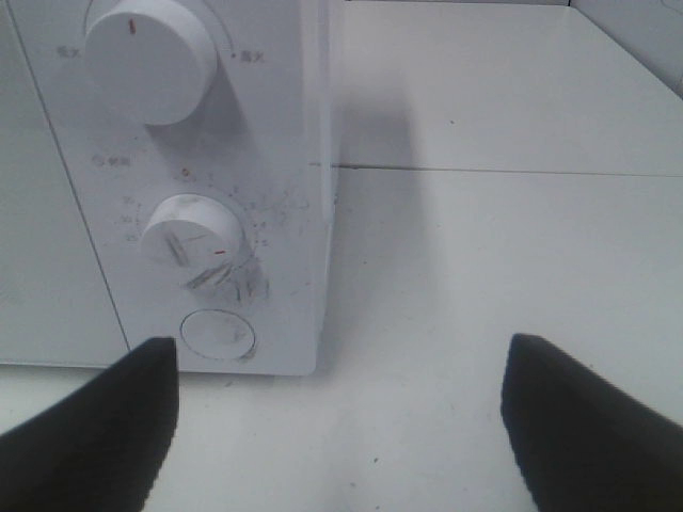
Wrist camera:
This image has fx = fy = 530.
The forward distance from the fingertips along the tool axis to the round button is twelve centimetres.
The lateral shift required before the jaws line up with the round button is six centimetres to the left.
